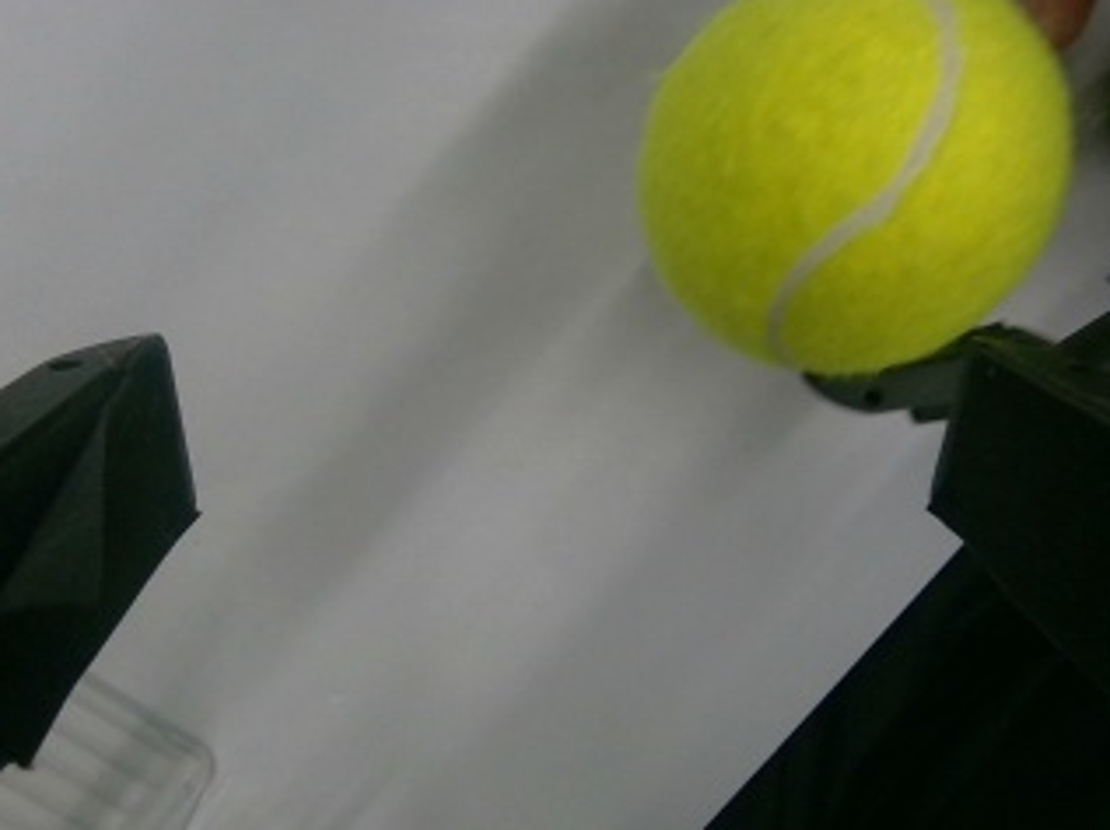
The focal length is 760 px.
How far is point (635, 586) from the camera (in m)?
0.21
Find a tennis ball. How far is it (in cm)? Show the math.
Pixel: (856, 162)
Opposite edges: (639, 182), (1066, 182)
Size in the image = 1066 − 639 = 427 px
Physical size ≈ 6.3 cm
Distance = focal length × physical size ÷ size in the image = 760 × 6.3 ÷ 427 = 11.2 cm
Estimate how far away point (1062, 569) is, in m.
0.07
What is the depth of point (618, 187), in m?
0.20
